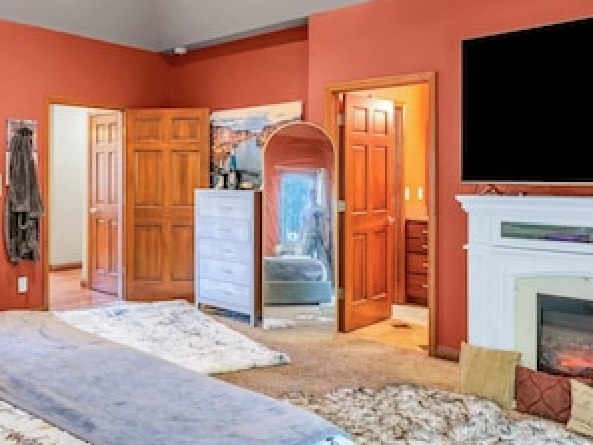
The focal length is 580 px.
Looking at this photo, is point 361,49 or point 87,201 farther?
point 87,201

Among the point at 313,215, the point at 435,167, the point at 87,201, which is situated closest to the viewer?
the point at 435,167

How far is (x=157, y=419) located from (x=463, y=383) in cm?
261

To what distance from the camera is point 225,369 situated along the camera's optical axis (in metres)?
3.96

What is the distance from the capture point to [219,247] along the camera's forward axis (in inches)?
217

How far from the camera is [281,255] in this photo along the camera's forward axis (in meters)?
5.38

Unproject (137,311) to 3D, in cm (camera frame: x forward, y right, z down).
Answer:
(476, -134, 74)

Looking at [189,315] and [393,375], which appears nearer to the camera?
[393,375]

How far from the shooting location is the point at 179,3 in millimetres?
5452

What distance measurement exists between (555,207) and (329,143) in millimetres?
1922

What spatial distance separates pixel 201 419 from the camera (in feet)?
5.49

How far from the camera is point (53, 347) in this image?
221 centimetres

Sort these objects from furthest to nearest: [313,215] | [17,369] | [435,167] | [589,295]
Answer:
[313,215] > [435,167] > [589,295] > [17,369]

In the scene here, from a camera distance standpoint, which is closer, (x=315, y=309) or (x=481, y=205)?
(x=481, y=205)

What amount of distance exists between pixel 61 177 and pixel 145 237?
2553 millimetres

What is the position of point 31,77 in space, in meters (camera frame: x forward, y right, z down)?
(4.91, -2.44, -1.33)

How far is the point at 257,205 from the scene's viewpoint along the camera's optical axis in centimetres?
536

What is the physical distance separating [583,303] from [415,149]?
306cm

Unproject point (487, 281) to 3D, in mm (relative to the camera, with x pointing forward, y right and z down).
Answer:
(3936, 1139, 343)

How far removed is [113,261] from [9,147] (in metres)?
2.02

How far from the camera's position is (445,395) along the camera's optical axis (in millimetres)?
3711

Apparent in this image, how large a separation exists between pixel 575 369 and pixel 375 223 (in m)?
2.24

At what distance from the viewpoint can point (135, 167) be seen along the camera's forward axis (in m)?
5.96
